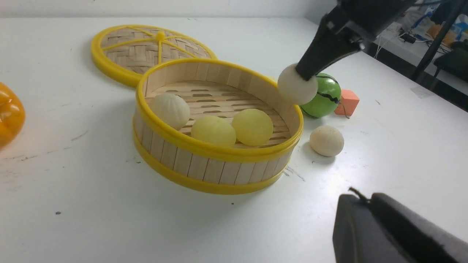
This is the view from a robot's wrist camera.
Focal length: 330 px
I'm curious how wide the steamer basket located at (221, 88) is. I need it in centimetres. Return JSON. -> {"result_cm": 19.2}
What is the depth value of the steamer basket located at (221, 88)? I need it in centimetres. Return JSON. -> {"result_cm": 52.9}
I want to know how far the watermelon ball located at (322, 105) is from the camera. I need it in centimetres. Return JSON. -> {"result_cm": 54.8}
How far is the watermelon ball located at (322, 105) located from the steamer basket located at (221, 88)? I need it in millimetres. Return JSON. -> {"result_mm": 169}
